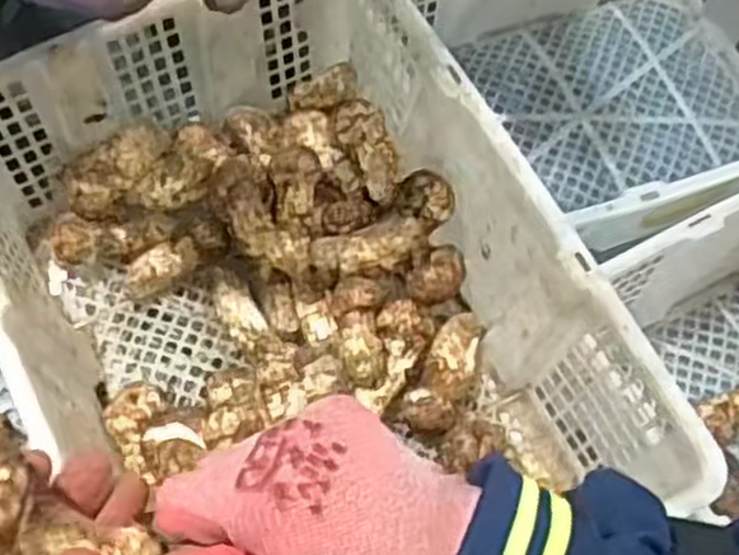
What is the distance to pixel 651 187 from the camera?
799 mm

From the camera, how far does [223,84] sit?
716mm

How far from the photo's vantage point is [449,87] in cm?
61.9

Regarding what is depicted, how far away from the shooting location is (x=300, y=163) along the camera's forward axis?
2.264ft

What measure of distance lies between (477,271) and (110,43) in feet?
1.03

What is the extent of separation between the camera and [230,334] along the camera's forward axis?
69.8 centimetres

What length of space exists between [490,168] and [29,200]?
0.37 meters

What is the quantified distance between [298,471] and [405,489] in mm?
41

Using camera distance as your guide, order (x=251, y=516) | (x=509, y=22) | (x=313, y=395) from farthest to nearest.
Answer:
(x=509, y=22)
(x=313, y=395)
(x=251, y=516)

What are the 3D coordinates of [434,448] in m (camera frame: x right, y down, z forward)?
(0.047, 0.127, 0.672)

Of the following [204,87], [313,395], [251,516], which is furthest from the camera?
[204,87]

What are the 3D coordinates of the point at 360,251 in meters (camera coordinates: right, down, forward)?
(-0.007, -0.018, 0.671)

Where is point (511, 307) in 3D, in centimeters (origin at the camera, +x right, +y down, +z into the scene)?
(10.2, 2.3, 67.2)

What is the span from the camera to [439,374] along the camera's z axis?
67.9 cm

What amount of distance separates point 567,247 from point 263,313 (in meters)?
0.25

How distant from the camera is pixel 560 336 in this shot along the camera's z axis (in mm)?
617

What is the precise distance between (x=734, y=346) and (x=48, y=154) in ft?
2.16

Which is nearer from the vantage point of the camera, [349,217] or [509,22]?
[349,217]

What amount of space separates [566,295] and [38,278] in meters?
0.41

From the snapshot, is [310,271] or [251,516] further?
[310,271]

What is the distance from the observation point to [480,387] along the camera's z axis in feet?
2.35

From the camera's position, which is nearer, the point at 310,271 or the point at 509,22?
the point at 310,271

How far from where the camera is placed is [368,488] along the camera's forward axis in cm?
32.4
